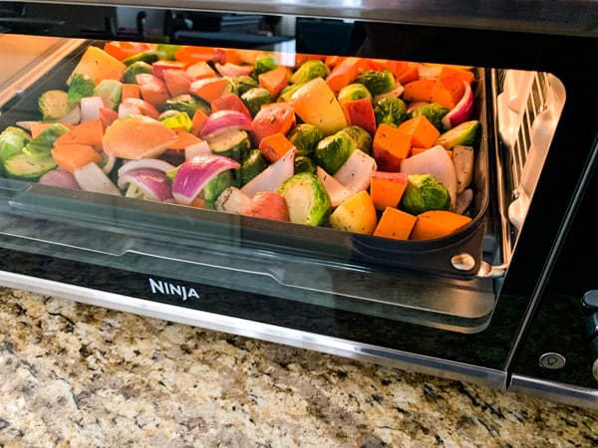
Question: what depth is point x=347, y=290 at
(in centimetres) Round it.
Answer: 56

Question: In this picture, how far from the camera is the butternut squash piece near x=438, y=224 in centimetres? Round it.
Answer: 58

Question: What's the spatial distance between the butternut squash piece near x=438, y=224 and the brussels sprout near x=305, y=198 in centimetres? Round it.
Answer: 9

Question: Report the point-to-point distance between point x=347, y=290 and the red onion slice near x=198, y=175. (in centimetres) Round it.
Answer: 13

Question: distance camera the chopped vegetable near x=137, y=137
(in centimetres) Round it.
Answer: 62

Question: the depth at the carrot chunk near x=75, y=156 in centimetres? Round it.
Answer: 63

